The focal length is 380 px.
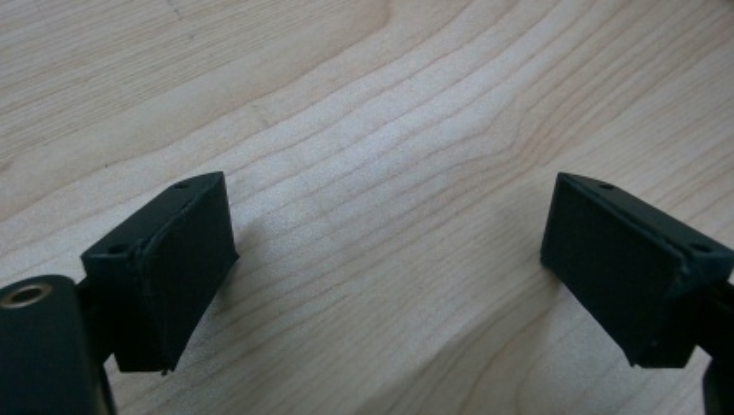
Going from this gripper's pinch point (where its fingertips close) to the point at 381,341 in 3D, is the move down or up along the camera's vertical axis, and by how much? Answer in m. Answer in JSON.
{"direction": "down", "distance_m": 0.039}

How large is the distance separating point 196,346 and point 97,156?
0.067 meters

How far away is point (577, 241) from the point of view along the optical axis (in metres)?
0.083

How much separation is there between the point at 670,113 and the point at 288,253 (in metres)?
0.136

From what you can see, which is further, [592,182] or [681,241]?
[592,182]

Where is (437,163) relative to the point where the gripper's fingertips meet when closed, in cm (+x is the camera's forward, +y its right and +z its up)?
(0.9, 1.7, 0.9)

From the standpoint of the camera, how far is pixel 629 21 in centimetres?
14.4

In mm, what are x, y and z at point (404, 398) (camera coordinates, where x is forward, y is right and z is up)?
(91, 9, -47)

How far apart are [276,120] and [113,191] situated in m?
0.052

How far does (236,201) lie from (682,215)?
0.134m

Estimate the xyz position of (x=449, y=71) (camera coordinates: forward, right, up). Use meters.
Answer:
(0.132, 0.029, 0.048)

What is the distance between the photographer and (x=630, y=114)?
0.416ft

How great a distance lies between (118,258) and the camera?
0.195ft

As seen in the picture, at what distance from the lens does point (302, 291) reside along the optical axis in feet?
0.331

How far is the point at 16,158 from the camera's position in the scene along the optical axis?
0.113 metres

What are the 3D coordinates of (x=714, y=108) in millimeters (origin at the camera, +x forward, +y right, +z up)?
(129, 120, 34)

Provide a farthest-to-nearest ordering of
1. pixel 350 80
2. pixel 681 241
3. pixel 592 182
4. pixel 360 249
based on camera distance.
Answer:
pixel 350 80, pixel 360 249, pixel 592 182, pixel 681 241

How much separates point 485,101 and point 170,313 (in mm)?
111

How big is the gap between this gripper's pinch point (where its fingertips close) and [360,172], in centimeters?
1.2

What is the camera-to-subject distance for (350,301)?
100 millimetres

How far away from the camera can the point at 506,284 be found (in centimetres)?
10.3

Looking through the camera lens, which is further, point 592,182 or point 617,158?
point 617,158

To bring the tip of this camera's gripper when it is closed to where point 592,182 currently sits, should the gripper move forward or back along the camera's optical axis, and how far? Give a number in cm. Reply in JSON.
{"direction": "back", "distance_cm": 2.3}

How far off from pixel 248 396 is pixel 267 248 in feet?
0.123

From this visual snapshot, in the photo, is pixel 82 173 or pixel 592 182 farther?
pixel 82 173

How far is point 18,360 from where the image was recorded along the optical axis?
0.158 feet

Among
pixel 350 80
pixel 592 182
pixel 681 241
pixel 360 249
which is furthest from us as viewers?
pixel 350 80
